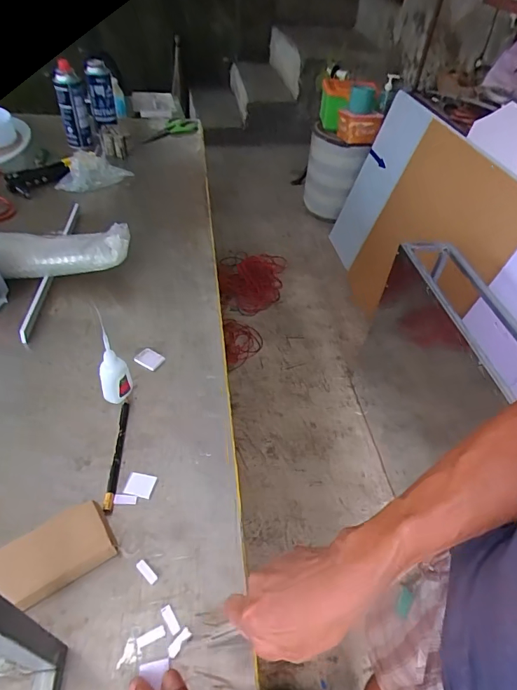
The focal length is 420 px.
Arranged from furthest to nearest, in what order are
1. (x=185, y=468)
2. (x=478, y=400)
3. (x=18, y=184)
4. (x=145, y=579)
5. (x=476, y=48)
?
(x=476, y=48)
(x=478, y=400)
(x=18, y=184)
(x=185, y=468)
(x=145, y=579)

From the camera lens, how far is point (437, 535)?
0.318m

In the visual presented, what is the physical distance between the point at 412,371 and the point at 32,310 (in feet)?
4.666

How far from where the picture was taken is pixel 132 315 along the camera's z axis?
0.682m

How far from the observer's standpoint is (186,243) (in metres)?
0.859

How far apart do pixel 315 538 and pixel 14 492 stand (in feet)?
3.110

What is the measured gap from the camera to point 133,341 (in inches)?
25.54

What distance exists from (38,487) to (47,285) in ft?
1.191

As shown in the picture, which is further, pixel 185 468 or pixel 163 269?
pixel 163 269

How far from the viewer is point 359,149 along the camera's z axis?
2181 millimetres

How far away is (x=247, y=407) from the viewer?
1.505 metres

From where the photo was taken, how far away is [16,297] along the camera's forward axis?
27.50 inches

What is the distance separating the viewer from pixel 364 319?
71.99 inches

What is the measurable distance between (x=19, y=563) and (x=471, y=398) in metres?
1.584

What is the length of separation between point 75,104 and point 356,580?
1.179m

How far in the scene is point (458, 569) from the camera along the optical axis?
358 mm

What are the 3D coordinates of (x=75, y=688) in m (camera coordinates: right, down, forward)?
(-0.157, 0.295, 0.363)

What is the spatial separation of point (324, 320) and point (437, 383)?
0.528 meters

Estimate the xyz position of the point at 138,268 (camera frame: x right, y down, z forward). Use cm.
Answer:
(-22.7, -14.4, 79.9)

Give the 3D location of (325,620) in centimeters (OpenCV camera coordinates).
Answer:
(5.0, 20.7, 31.7)

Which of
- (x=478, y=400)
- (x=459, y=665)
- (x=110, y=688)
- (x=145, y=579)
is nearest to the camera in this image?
(x=459, y=665)

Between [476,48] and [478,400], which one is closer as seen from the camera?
[478,400]

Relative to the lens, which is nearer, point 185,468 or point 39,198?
point 185,468
